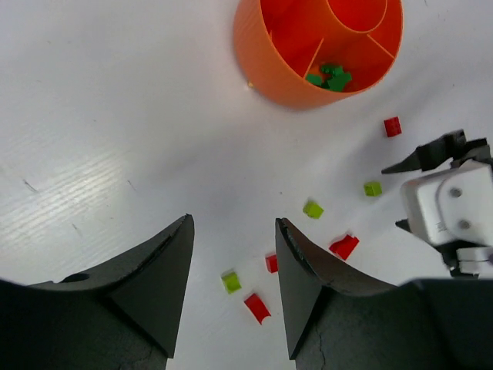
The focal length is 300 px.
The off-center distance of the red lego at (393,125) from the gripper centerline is 197 mm to the right.
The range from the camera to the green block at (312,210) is 349 mm.
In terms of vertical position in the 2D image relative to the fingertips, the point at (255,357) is further down.
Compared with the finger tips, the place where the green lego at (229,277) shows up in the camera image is lower.
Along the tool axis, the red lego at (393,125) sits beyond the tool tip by 234 mm.
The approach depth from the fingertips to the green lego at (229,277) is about 50 mm.
